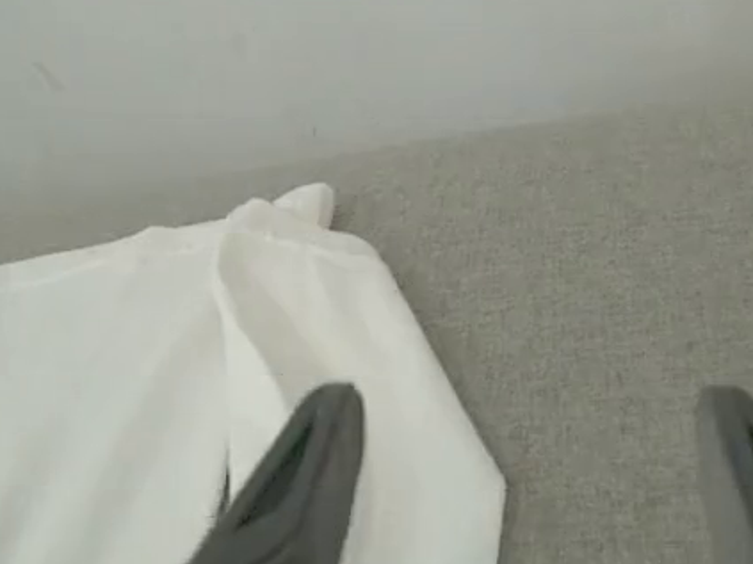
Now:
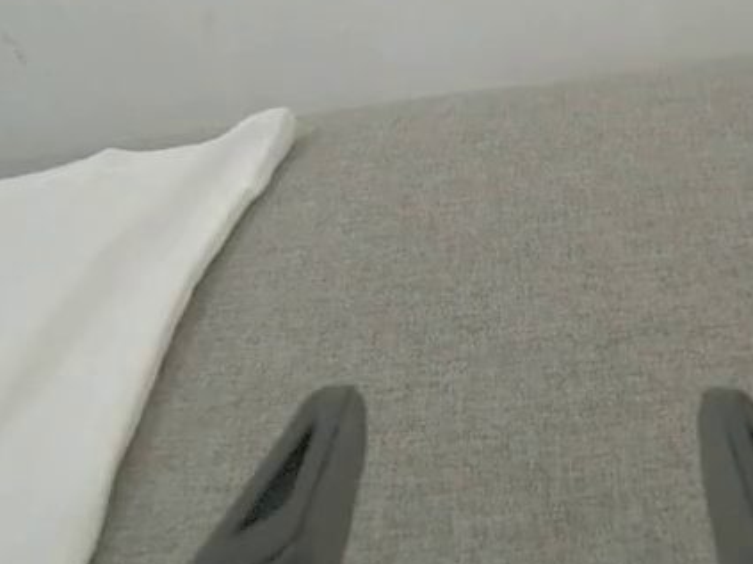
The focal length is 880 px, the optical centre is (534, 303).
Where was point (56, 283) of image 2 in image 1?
[111, 408]
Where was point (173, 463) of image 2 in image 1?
out of view
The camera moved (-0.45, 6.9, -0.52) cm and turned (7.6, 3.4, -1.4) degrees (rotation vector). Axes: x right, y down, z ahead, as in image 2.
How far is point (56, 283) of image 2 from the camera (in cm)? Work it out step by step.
Same point in image 1: (111, 408)
Lens distortion: small
Without the rotation = (111, 408) rotated by (-7.6, -3.4, 1.4) degrees = (29, 523)
Parallax in y = 523 − 283 = 240 px
Pixels from centre = 523 − 303 = 220 px
Depth = (focal length × move down − pixels from centre × move ahead) / parallax = (880 × 6.9 − 220 × (-0.52)) / 240 = (6072 − (-114.4)) / 240 = 6186.4 / 240 = 25.8 cm
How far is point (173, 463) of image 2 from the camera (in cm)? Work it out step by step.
Same point in image 1: out of view, so can't triangulate
Depth by eye ≈ 20.5 cm
